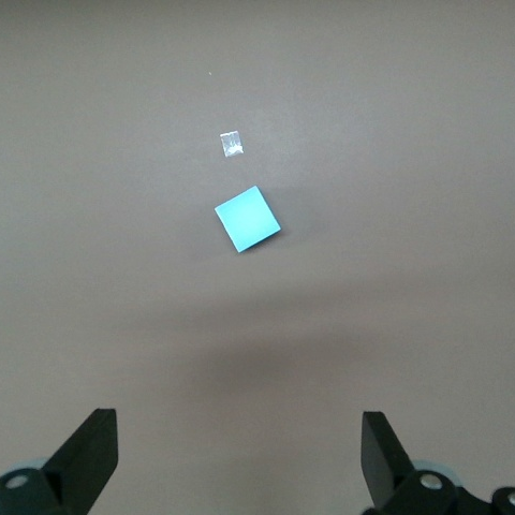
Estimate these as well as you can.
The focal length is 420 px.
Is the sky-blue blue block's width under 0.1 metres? Yes
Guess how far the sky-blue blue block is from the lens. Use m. 0.528 metres
